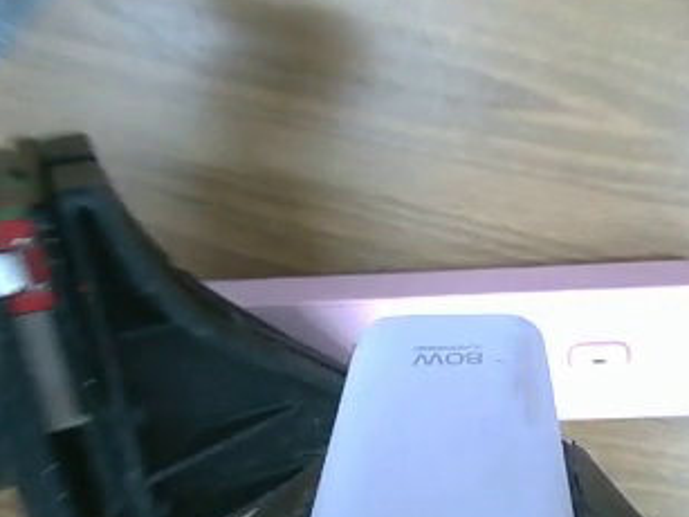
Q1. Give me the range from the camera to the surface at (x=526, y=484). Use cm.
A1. Maybe 9.9 centimeters.

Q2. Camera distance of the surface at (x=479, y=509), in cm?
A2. It's about 9.5 centimeters away.

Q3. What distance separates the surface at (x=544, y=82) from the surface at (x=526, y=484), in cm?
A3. 19.5 centimeters

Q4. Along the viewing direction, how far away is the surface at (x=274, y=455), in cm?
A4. Maybe 24.6 centimeters.

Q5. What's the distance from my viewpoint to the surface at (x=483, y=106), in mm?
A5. Depth: 277 millimeters.

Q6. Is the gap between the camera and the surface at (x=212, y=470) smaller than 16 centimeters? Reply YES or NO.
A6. NO

